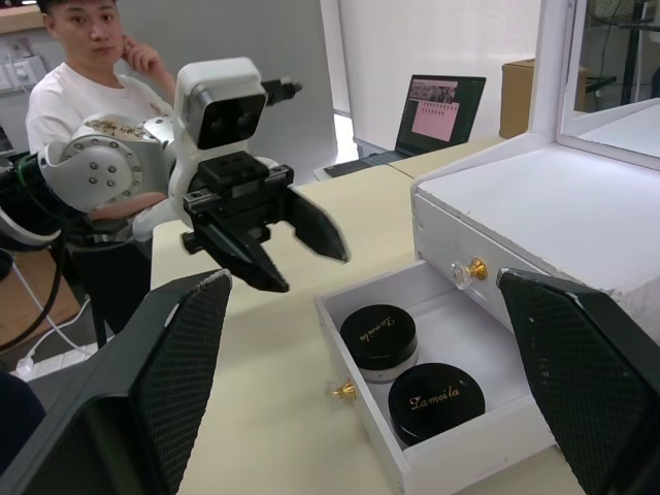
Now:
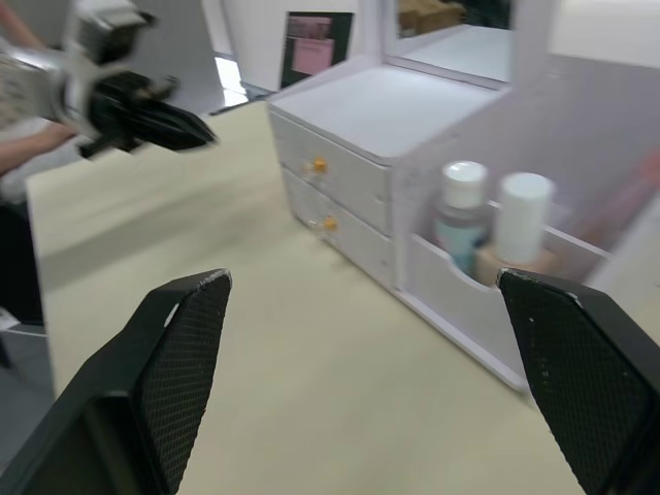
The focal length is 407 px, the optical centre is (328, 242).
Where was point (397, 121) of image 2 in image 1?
[599, 229]
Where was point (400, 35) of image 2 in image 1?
[579, 112]
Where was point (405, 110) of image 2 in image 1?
[606, 214]
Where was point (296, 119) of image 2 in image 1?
[451, 209]
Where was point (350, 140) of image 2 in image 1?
[533, 252]
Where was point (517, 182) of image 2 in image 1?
out of view
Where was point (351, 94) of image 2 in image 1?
[519, 182]
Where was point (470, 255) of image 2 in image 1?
out of view
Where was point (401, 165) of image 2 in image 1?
[621, 302]
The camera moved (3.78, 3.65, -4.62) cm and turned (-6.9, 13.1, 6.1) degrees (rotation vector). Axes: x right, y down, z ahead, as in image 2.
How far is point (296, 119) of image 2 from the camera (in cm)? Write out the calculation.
Match in image 1: (451, 209)
Lens distortion: small
With the camera's turn undone = (451, 209) rotated by (6.9, -13.1, -6.1) degrees = (349, 153)
Parallax in x = 349 - 296 = 53 px
Pixels from centre = 349 - 328 = 21 px
Depth = (focal length * move right - pixels from centre * move ahead) / parallax = (407 * 3.78 - 21 * (-4.62)) / 53 = (1538.46 - (-97.02)) / 53 = 1635.48 / 53 = 30.9 cm
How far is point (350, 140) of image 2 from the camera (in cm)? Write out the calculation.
Match in image 1: (533, 252)
Lens distortion: small
With the camera's turn undone = (533, 252) rotated by (6.9, -13.1, -6.1) degrees = (425, 188)
Parallax in x = 425 - 350 = 75 px
Pixels from centre = 425 - 328 = 97 px
Depth = (focal length * move right - pixels from centre * move ahead) / parallax = (407 * 3.78 - 97 * (-4.62)) / 75 = (1538.46 - (-448.14)) / 75 = 1986.6 / 75 = 26.5 cm
